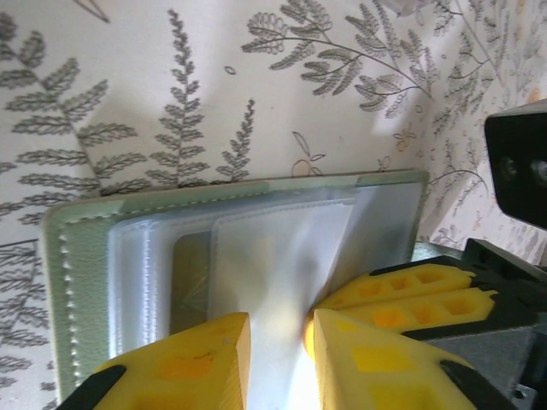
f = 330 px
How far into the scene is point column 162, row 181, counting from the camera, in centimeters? 8.1 centimeters.
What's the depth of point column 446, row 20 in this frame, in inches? 5.7 inches.
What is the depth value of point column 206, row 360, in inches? 2.6 inches.
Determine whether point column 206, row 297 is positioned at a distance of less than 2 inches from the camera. No.
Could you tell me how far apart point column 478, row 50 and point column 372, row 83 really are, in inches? 3.7 inches.
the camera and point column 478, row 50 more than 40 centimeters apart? No.
